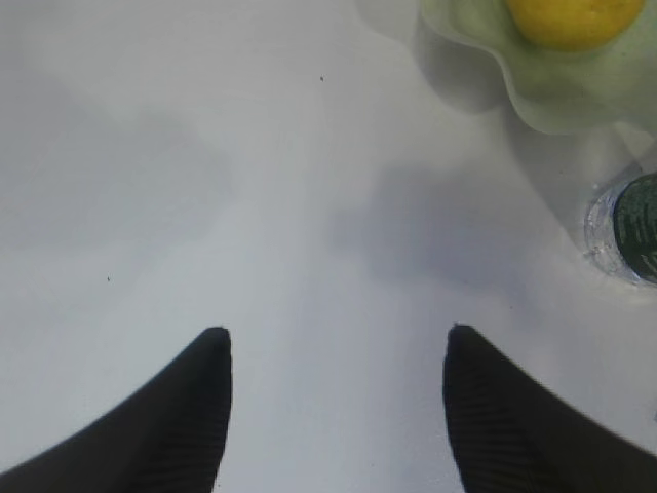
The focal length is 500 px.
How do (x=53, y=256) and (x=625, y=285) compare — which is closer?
(x=53, y=256)

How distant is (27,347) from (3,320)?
0.017m

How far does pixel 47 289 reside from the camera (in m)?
0.245

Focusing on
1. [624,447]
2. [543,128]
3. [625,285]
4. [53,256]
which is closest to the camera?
[624,447]

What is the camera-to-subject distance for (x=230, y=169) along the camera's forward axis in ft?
0.851

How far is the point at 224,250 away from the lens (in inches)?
10.01

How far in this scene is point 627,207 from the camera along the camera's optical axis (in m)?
0.238

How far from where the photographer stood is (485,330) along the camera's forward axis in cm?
26.1

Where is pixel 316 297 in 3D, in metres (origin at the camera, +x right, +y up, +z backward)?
(-0.006, -0.034, -0.255)

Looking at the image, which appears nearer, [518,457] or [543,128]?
[518,457]

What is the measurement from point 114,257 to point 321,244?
0.102 metres

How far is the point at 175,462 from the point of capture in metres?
0.081

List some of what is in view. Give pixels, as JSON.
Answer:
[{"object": "plate", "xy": [535, 98]}]

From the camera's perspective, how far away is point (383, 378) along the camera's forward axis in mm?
253

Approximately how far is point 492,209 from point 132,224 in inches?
7.28

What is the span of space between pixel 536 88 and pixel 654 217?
94mm

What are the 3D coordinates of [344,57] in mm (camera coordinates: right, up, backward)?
(9, 93, -272)

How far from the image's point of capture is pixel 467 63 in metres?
0.278
